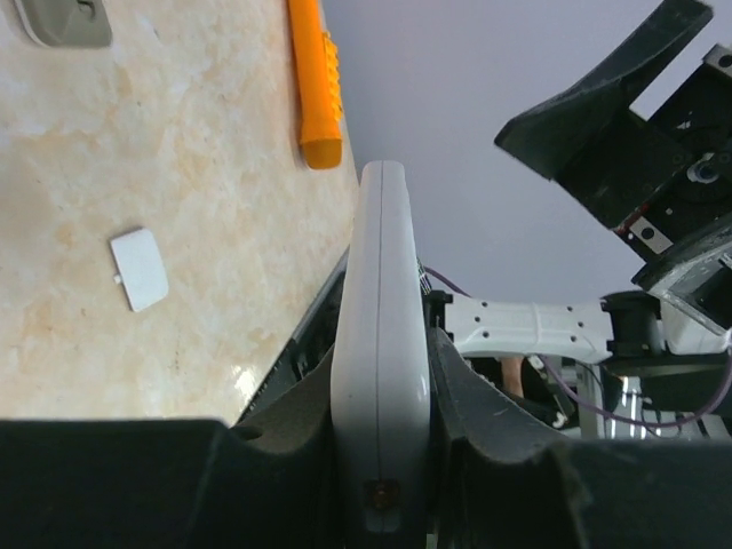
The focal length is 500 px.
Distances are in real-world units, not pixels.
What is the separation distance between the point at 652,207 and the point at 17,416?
33.2cm

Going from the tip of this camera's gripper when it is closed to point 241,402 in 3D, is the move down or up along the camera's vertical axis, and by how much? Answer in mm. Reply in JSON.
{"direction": "down", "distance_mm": 93}

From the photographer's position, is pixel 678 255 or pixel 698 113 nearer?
pixel 678 255

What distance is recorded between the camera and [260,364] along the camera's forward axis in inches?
18.76

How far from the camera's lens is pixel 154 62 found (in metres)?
0.358

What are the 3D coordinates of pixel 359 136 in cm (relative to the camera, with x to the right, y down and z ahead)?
(-0.9, -22.6, 81.2)

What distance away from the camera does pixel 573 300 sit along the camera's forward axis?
34.00 inches

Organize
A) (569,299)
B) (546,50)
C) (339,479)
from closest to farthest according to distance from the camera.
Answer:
(339,479) → (546,50) → (569,299)

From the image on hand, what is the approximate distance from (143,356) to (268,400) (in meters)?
0.172

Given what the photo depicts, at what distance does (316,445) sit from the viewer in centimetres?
7.2

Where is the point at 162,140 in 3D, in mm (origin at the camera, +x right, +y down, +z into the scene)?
(-146, -97, 363)

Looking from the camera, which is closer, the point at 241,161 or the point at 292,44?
the point at 241,161

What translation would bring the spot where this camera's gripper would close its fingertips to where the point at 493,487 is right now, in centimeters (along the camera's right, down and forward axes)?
(0.6, 0.5, -9.2)

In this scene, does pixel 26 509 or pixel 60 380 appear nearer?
pixel 26 509

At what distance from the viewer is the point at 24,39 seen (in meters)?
0.266

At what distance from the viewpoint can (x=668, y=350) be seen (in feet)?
1.719

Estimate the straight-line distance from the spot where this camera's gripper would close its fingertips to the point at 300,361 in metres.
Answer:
0.415

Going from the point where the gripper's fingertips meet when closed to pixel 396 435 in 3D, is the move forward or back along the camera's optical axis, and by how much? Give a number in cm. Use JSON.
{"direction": "back", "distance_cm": 6.9}

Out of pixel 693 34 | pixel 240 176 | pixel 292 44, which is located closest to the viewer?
pixel 693 34

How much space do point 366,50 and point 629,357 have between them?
560 millimetres

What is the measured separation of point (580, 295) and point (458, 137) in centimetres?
35.5

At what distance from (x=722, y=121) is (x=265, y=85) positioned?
0.415m

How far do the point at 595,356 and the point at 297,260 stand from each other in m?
0.355

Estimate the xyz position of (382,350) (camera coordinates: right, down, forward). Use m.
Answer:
(0.003, 0.013, 0.086)

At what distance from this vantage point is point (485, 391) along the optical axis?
10.1cm

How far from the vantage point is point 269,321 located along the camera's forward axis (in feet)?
1.628

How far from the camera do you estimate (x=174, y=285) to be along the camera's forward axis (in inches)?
14.44
